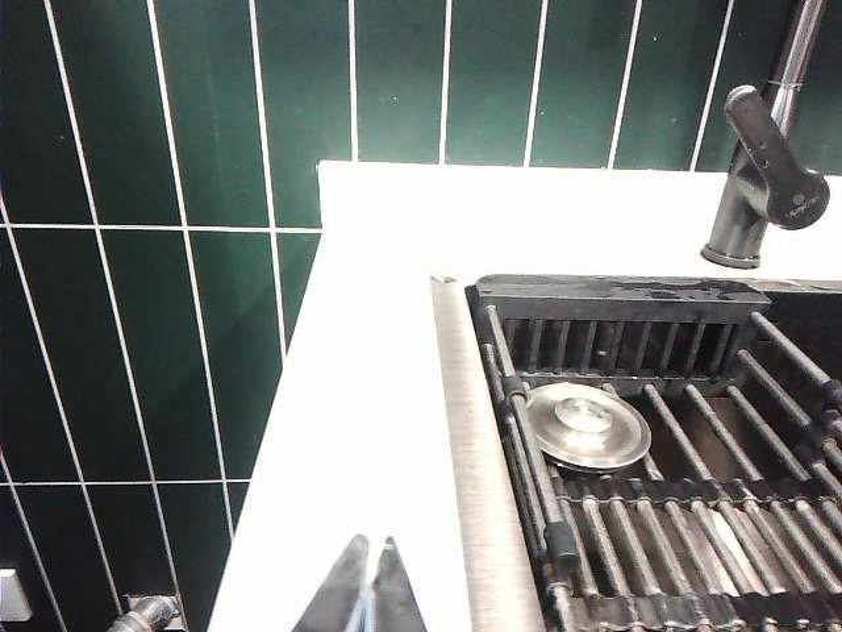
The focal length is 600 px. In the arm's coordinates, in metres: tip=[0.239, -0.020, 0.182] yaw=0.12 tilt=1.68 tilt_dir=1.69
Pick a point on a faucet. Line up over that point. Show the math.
Faucet: pixel (770, 187)
Spot straight below the gripper: below the image
Gap right in the image ≈ 0.240 m
Gap up in the image ≈ 0.349 m
Image right, in the arm's axes = (cos(yaw), sin(yaw)) = (cos(0.12), sin(0.12)) = (0.993, 0.120)
Image up, in the arm's axes = (-sin(yaw), cos(yaw)) = (-0.120, 0.993)
Move = gap right · image right + gap up · image up = 0.240 · (0.993, 0.120) + 0.349 · (-0.120, 0.993) = (0.196, 0.375) m
New position = tip + move = (0.239, -0.020) + (0.196, 0.375) = (0.435, 0.355) m
Length of the move = √(0.196² + 0.375²) = 0.423 m
Lined up before moving (within 0.02 m)? 0.423 ≥ 0.02, so no
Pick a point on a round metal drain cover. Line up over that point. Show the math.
Round metal drain cover: pixel (586, 427)
Spot straight below the gripper: below the image
Gap right in the image ≈ 0.107 m
Gap up in the image ≈ 0.254 m
Image right, in the arm's axes = (cos(yaw), sin(yaw)) = (cos(0.12), sin(0.12)) = (0.993, 0.120)
Image up, in the arm's axes = (-sin(yaw), cos(yaw)) = (-0.120, 0.993)
Move = gap right · image right + gap up · image up = 0.107 · (0.993, 0.120) + 0.254 · (-0.120, 0.993) = (0.076, 0.265) m
New position = tip + move = (0.239, -0.020) + (0.076, 0.265) = (0.315, 0.245) m
Length of the move = √(0.076² + 0.265²) = 0.276 m
Lined up before moving (within 0.02 m)? 0.276 ≥ 0.02, so no
